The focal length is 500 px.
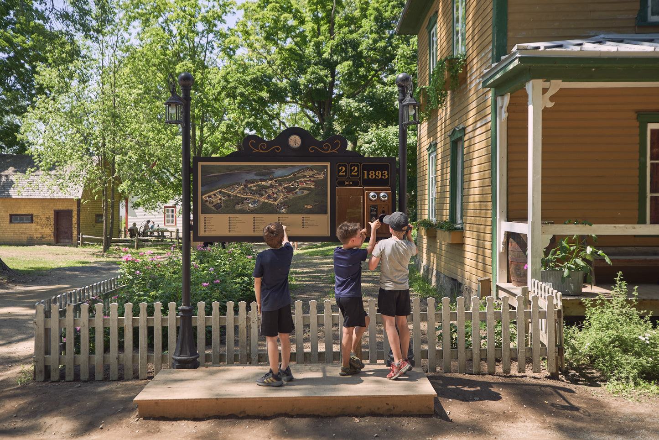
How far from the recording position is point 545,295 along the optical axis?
570 centimetres

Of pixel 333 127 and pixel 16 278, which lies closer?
pixel 16 278

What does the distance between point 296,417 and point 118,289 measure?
14.5 feet

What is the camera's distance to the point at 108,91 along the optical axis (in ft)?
78.1

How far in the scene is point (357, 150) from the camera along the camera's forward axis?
25.9 m

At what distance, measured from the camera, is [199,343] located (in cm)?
543

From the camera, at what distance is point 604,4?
26.3 ft

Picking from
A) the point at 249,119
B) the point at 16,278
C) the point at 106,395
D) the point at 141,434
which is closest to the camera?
the point at 141,434

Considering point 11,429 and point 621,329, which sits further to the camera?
point 621,329

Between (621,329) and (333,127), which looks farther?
(333,127)

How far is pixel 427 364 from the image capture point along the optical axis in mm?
5535

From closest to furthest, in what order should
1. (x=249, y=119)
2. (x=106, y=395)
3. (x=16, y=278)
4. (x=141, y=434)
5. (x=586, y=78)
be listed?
(x=141, y=434), (x=106, y=395), (x=586, y=78), (x=16, y=278), (x=249, y=119)

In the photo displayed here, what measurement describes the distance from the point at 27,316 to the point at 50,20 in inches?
554

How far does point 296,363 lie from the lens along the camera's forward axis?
18.2ft

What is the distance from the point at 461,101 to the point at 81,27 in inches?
713

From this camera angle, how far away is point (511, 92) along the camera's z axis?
7.52 metres

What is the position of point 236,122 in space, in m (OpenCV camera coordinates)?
(-5.46, -5.69, 29.44)

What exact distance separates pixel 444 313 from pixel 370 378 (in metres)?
1.21

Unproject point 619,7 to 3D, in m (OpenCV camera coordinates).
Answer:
(4.62, -3.38, 8.03)

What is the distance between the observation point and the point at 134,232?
35094mm

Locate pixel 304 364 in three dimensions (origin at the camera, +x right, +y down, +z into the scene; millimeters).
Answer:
(-265, 1518, 5312)

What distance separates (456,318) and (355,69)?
23594 millimetres

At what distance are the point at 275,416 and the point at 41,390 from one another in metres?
2.65
